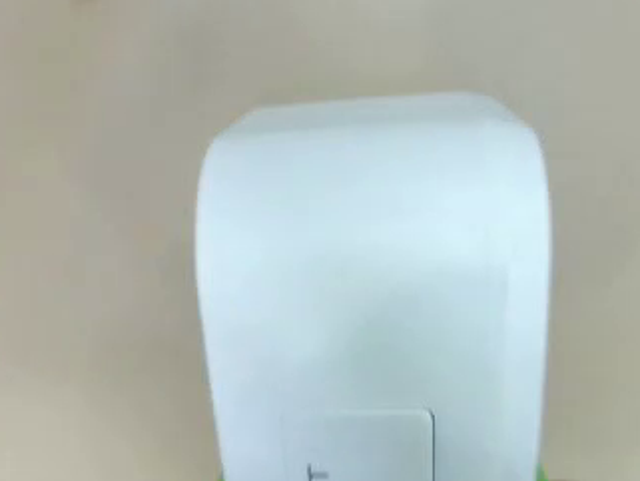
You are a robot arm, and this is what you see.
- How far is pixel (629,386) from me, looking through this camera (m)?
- 0.244 m
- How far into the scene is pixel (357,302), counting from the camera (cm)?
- 8.9 cm
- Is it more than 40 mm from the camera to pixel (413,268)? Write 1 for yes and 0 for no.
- 1
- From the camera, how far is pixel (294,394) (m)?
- 0.093 m
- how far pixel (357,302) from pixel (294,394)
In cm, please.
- 1.5 cm
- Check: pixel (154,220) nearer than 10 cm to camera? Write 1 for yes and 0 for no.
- 0
